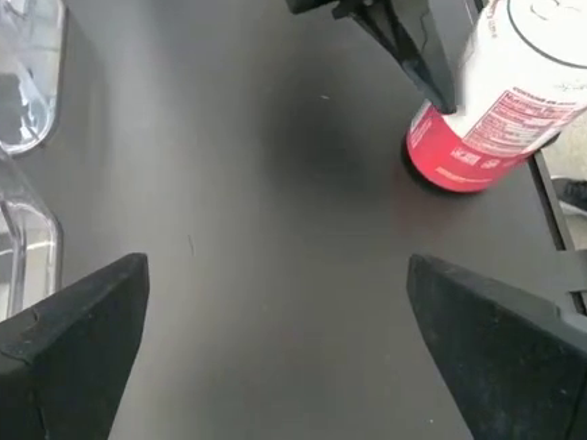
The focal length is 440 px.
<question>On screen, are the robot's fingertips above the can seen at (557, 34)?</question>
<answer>No</answer>
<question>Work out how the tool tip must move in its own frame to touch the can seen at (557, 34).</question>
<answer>Right: 12.2 cm, up: 6.0 cm, forward: 9.8 cm</answer>
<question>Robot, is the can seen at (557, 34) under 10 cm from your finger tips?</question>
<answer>No</answer>
